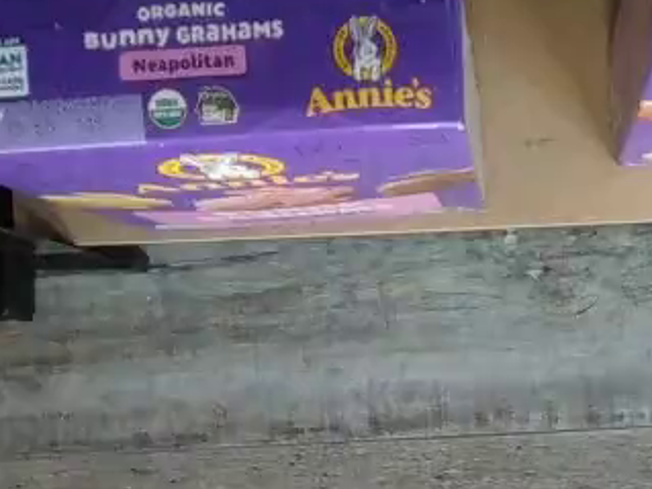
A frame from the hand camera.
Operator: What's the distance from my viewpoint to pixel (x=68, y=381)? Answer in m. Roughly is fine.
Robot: Roughly 0.60 metres.
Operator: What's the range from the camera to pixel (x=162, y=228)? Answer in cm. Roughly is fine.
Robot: I'd say 49 centimetres.
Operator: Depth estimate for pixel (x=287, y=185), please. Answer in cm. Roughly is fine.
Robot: Its depth is about 38 centimetres.
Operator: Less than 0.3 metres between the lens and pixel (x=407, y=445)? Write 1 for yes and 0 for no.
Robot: 0
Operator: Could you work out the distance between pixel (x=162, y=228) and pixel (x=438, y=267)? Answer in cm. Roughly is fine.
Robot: roughly 14 centimetres
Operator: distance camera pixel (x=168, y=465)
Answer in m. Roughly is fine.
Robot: The depth is 0.58 metres.
